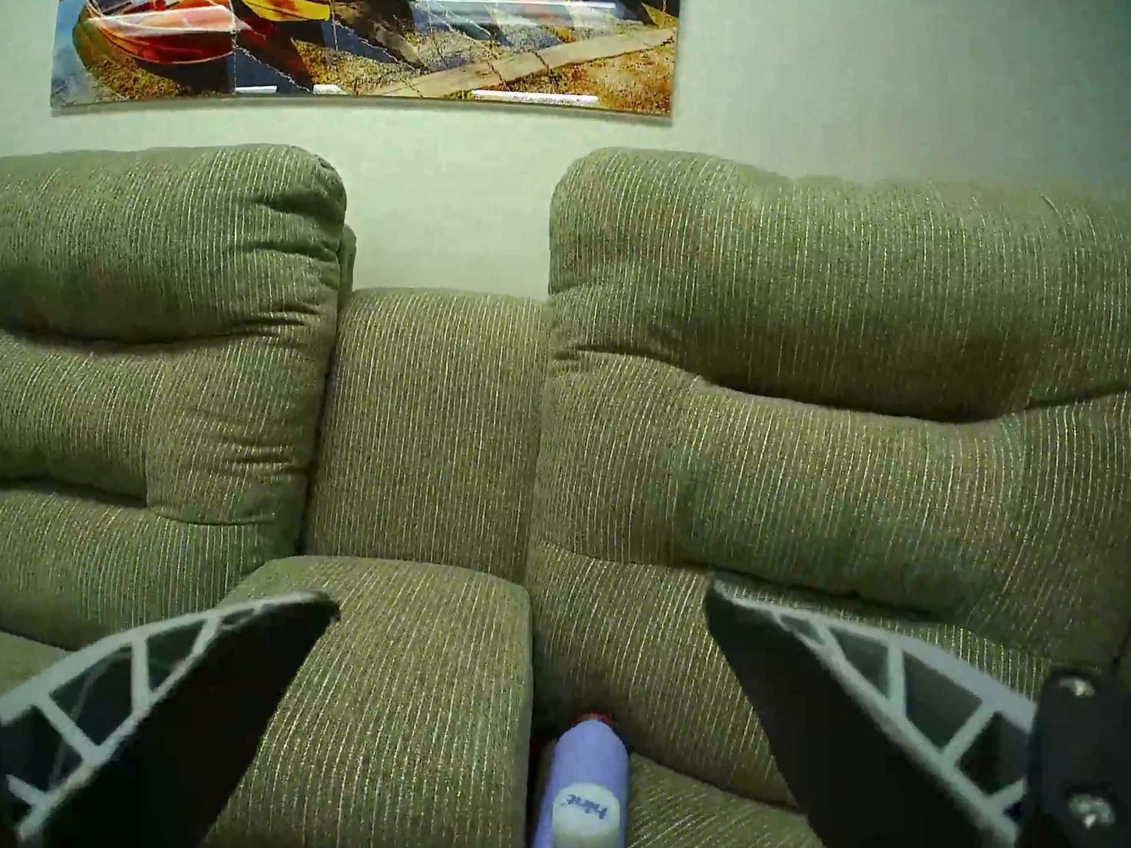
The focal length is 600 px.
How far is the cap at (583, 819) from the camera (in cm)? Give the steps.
Real size ≈ 3.4 cm
Endpoints: (552, 819), (620, 819)
Size in the image = 620 - 552 = 68 px
Depth = focal length × real size / size in the image = 600 × 3.4 / 68 = 30.0 cm
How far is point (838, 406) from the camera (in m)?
0.61
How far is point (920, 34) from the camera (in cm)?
87.5
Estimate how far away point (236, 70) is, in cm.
99.3
